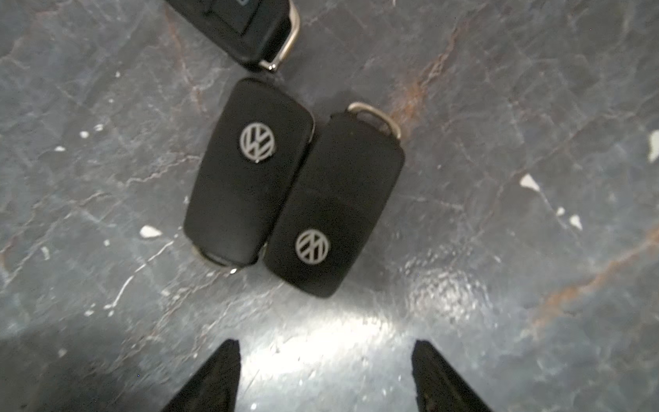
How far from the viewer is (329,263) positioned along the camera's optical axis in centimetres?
10.1

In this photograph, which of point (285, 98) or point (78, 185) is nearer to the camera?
point (285, 98)

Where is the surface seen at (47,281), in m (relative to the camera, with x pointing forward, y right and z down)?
(0.125, -0.133, 0.033)

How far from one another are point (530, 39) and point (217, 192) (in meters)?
0.13

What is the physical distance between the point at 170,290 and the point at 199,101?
80mm

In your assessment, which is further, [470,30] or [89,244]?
[89,244]

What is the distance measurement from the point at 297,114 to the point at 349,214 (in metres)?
0.04

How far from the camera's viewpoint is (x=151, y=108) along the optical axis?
0.356ft

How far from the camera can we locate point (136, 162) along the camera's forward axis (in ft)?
0.37

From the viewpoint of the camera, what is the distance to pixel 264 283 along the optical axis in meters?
0.12

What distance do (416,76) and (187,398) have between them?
0.12 m

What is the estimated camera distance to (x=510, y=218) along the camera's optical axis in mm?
108

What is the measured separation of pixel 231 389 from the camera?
88 mm

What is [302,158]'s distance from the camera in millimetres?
96

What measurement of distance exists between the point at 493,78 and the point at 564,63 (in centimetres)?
2.6

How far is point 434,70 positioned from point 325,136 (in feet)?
0.16

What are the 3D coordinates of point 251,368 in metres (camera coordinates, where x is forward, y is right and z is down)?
(0.127, -0.037, 0.072)

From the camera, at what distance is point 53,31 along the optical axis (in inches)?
4.15

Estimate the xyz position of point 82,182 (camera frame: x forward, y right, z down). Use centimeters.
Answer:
(11.6, -10.8, -1.0)

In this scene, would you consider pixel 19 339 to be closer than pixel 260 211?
No

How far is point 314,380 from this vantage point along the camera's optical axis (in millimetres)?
126
